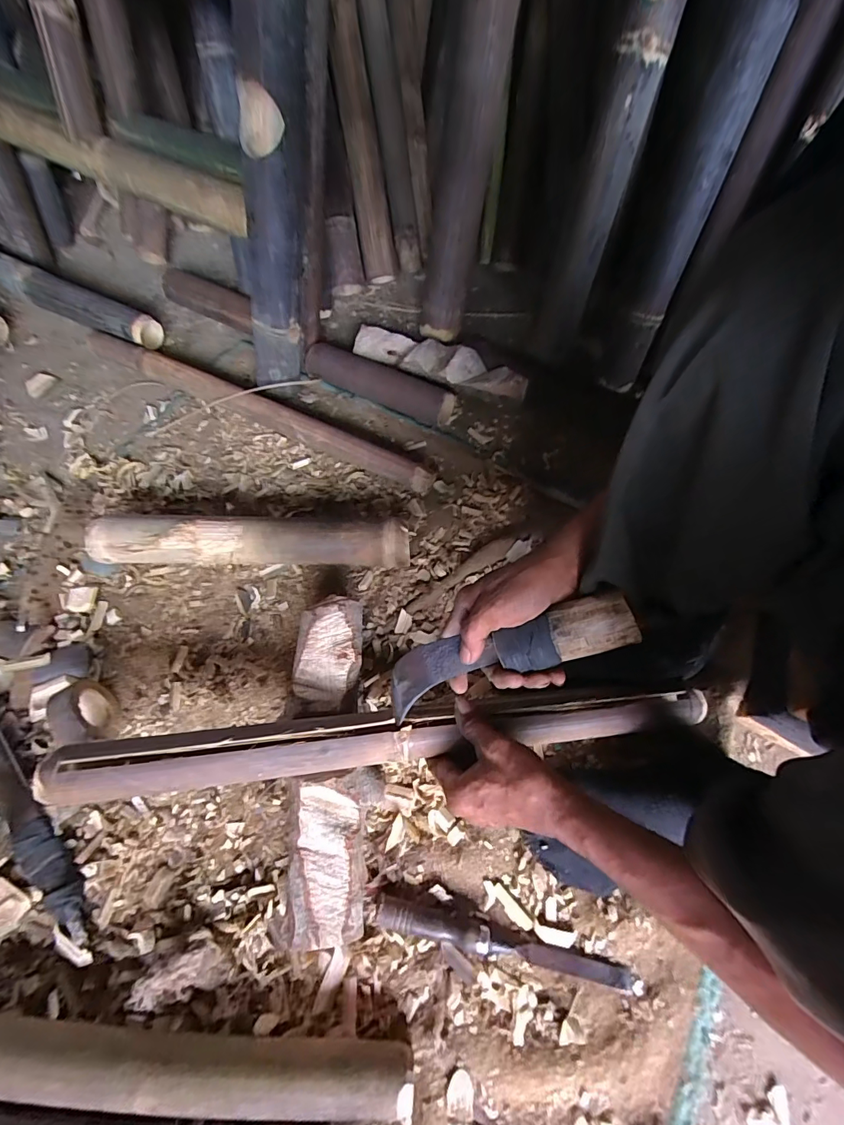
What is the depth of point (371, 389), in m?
0.693
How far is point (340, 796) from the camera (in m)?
0.453
